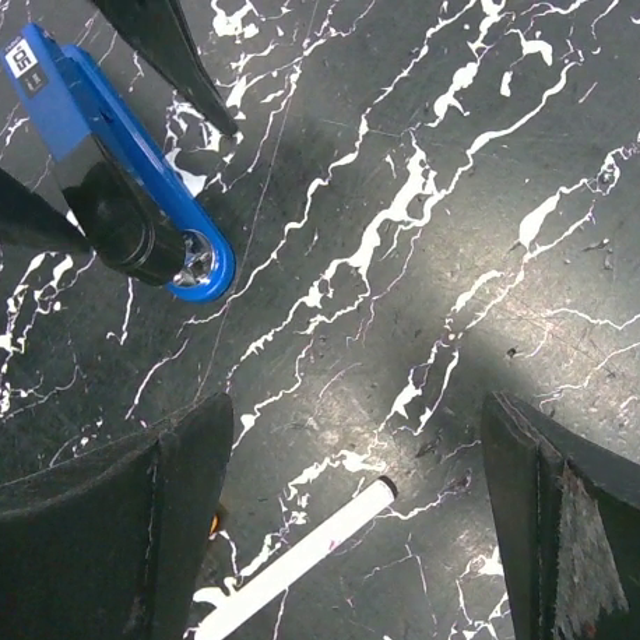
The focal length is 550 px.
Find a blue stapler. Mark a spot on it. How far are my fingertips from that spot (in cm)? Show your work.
Where the fingertips would meet: pixel (356, 402), depth ≈ 14.9 cm
Blue stapler: pixel (136, 210), depth ≈ 22.0 cm
Forward = object depth − fingertip depth = 22.0 − 14.9 = 7.1 cm
Right of the fingertips ≈ -9.3 cm
Down from the fingertips ≈ -6.9 cm
Total distance = √(forward² + right² + down²) = √(7.1² + (-9.3)² + (-6.9)²) = 13.6 cm
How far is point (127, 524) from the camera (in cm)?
8.6
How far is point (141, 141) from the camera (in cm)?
26.7
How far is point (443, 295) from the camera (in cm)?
25.5
